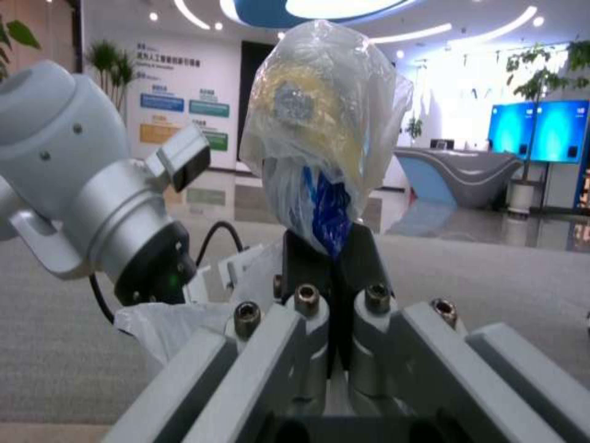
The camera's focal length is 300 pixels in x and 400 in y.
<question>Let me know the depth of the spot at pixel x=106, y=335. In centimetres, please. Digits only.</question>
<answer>89.6</answer>
